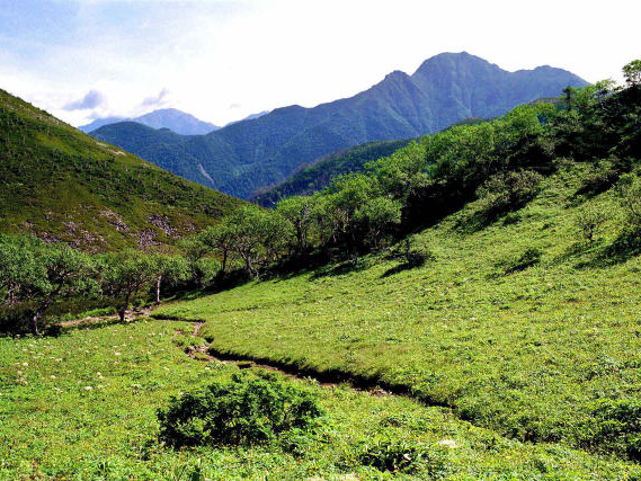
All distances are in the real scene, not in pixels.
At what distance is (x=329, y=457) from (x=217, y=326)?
103 ft

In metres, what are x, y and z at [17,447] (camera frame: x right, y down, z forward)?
(-10.93, 7.48, 11.77)

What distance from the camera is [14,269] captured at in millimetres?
41432

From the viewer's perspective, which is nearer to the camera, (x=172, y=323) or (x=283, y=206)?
(x=172, y=323)

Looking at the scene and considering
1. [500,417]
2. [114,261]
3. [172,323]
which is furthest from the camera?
[114,261]

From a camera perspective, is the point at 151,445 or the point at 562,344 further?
the point at 562,344

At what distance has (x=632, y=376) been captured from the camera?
555 inches

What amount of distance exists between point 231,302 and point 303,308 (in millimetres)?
16587

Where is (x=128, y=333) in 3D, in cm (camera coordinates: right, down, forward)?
(-2184, 1066, 3748)

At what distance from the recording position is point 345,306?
1509 inches

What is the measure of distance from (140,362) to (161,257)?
128 ft

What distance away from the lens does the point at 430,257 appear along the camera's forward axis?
1893 inches

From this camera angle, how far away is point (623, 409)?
12099 mm

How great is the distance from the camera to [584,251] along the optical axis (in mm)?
32745

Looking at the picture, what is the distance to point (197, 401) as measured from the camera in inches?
515

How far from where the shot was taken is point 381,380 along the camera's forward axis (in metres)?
19.7

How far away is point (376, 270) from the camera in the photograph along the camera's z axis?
5105cm

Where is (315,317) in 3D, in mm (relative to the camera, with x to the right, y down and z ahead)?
(-523, 8341, 36245)

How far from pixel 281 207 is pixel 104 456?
224ft

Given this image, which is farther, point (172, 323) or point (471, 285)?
point (172, 323)

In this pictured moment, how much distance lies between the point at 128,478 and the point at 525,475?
11.2m

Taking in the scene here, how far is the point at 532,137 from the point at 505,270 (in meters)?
58.5

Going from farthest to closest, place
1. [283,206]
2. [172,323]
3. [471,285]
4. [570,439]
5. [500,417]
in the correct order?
[283,206]
[172,323]
[471,285]
[500,417]
[570,439]
